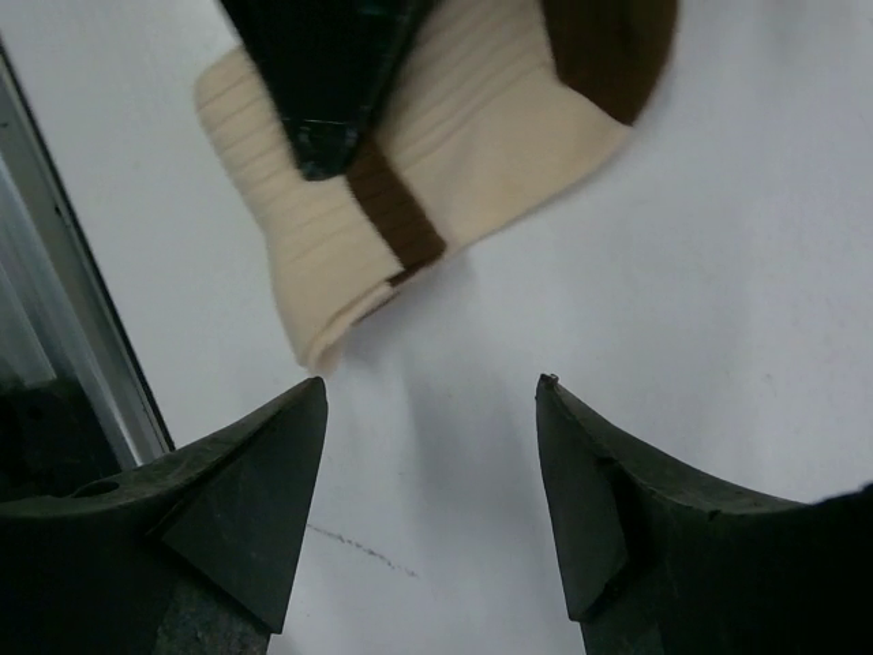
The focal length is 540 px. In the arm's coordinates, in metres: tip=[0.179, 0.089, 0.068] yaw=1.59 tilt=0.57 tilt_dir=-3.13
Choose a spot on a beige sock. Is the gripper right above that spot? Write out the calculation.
Beige sock: pixel (464, 164)
Spot straight below the gripper: (435, 323)
Offset right in the picture ≈ 0.011 m
Offset up in the picture ≈ 0.060 m
Picture right, in the arm's axes = (cos(yaw), sin(yaw)) = (cos(1.59), sin(1.59)) = (-0.019, 1.000)
Picture up, in the arm's axes = (-sin(yaw), cos(yaw)) = (-1.000, -0.019)
Move = offset right × picture right + offset up × picture up = 0.011 × (-0.019, 1.000) + 0.060 × (-1.000, -0.019) = (-0.060, 0.010) m
New position = tip + move = (0.179, 0.089) + (-0.060, 0.010) = (0.119, 0.099) m
Length of the move = √((-0.060)² + 0.010²) = 0.061 m
Lined up (within 0.02 m)? 0.061 ≥ 0.02, so no
